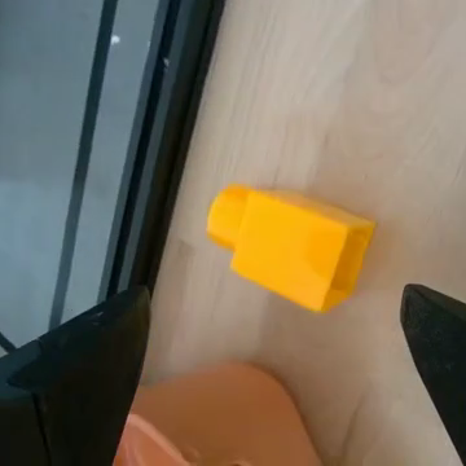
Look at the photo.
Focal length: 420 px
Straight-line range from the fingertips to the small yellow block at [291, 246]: 35 millimeters.
